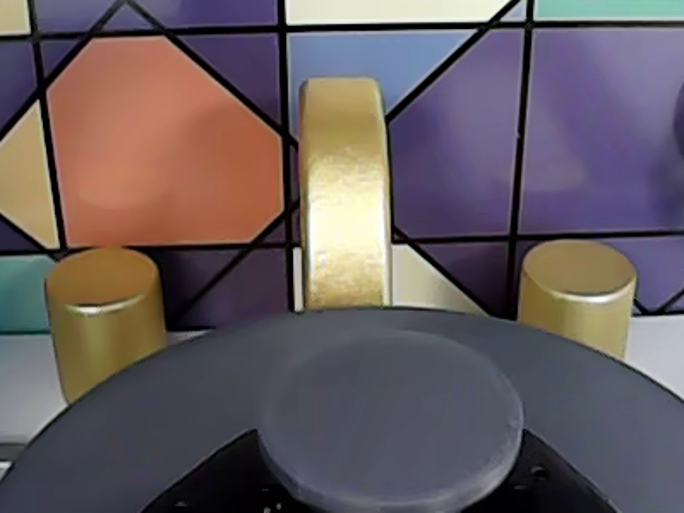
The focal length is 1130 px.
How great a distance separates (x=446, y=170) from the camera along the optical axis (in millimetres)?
317

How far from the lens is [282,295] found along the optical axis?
1.113ft

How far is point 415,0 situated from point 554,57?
0.041 m

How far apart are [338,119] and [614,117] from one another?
0.103 meters

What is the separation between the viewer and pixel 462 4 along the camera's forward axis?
0.293 metres

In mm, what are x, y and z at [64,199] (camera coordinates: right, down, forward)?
(-80, -16, 324)

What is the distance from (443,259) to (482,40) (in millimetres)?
68

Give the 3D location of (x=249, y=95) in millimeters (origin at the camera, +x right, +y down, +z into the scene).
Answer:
(-25, -44, 306)

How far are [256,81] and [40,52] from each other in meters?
0.059

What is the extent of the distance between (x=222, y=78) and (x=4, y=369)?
0.111m

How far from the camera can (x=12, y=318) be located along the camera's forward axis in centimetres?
34.6

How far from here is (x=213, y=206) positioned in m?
0.324

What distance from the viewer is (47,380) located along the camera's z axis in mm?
328

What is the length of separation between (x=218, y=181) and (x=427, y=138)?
60 mm

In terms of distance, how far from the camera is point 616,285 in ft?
0.943

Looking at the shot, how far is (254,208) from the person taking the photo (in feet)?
1.063

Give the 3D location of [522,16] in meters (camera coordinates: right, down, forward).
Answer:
(0.048, -0.063, 0.294)

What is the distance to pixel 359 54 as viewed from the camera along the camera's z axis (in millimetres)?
300
